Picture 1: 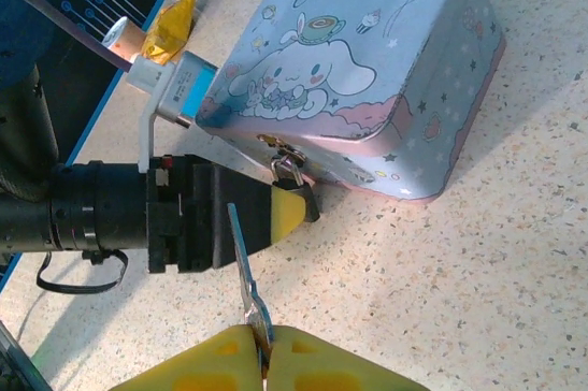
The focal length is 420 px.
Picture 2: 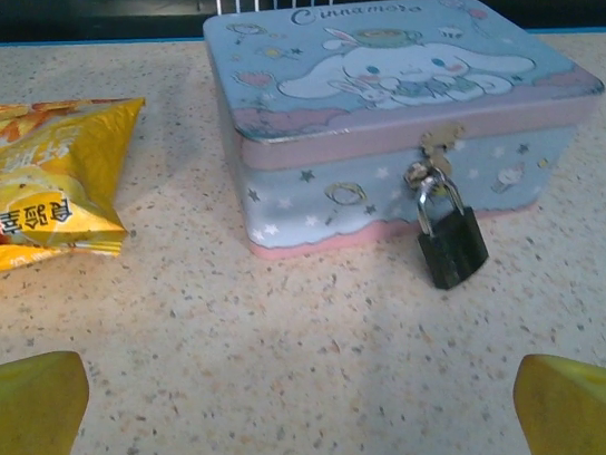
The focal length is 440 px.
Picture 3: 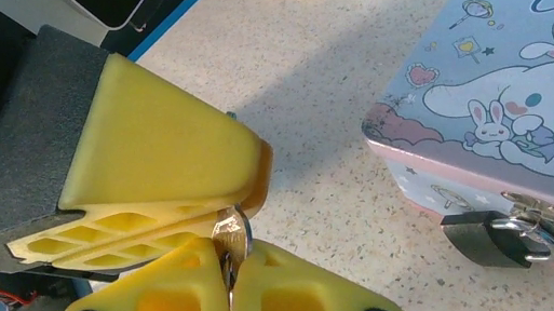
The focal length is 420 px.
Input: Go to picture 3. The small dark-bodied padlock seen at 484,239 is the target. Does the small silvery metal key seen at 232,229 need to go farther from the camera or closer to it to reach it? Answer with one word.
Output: farther
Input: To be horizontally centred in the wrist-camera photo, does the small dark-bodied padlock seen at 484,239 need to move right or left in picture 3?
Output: left
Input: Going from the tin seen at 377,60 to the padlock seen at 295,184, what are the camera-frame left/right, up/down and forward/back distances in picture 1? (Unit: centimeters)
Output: 4 left; 6 down; 6 forward
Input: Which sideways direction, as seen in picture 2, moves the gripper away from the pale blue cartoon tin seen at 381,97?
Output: left
